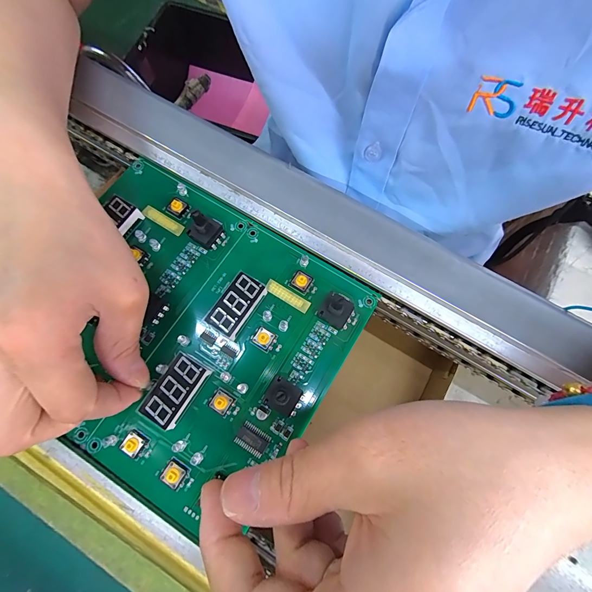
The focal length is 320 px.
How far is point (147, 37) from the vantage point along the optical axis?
98.9 cm

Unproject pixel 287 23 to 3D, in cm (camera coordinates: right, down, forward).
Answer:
(-0.5, -15.7, 18.2)

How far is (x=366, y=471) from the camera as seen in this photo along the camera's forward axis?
90mm

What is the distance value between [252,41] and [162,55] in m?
1.18

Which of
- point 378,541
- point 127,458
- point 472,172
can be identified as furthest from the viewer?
point 472,172

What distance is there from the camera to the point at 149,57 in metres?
1.01

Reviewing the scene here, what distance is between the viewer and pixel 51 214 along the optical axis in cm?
13.3

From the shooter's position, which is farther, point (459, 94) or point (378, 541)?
point (459, 94)

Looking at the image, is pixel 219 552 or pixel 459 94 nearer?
pixel 219 552

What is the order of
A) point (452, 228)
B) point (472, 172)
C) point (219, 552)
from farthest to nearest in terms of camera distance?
point (452, 228) > point (472, 172) > point (219, 552)

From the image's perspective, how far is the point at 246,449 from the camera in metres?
0.18

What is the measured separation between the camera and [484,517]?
7.7cm

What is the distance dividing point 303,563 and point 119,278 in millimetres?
137

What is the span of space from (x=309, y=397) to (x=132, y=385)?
0.10m

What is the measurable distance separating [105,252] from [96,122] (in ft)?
0.49

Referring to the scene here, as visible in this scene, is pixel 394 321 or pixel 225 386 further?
pixel 394 321

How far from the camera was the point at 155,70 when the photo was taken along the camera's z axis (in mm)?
1050

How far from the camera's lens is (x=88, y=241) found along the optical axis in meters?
0.14

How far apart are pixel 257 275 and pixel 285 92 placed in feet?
0.39

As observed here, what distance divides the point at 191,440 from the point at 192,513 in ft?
0.12

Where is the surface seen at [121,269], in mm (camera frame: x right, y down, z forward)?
(-82, -13, 148)

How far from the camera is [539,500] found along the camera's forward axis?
83mm

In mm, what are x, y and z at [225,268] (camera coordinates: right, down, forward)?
(-47, -18, 208)
